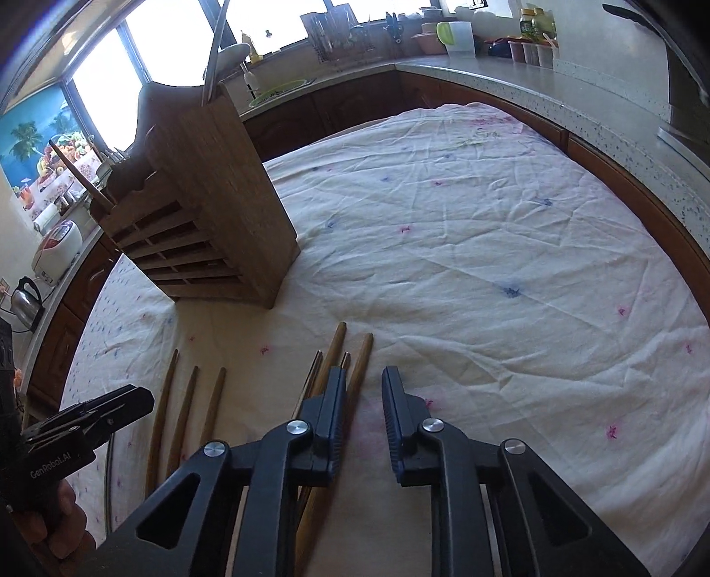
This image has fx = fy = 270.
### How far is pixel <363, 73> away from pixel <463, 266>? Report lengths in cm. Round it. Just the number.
109

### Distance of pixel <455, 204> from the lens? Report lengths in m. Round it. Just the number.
0.19

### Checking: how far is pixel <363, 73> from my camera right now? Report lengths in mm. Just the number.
787

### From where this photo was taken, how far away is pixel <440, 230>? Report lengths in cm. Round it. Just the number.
18

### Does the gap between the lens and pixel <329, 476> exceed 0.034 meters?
Yes.

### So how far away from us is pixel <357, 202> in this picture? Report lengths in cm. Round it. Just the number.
23

